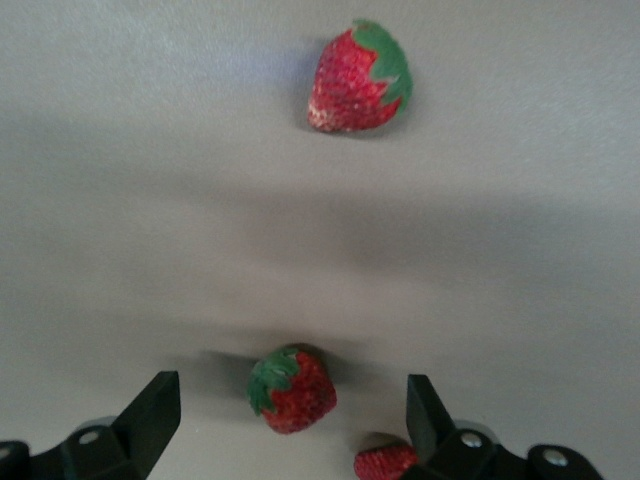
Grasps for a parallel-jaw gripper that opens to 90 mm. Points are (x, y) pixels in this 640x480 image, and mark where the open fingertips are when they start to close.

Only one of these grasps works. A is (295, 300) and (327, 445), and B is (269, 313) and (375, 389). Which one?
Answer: A

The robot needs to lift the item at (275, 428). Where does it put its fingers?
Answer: [[242, 344], [346, 417]]

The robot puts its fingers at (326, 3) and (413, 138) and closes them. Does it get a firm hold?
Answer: Yes

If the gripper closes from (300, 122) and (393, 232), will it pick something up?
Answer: No

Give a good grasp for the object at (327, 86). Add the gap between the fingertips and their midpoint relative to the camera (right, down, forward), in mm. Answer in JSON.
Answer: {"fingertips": [[298, 29], [420, 133]], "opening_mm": 54, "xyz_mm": [13, -54, 131]}

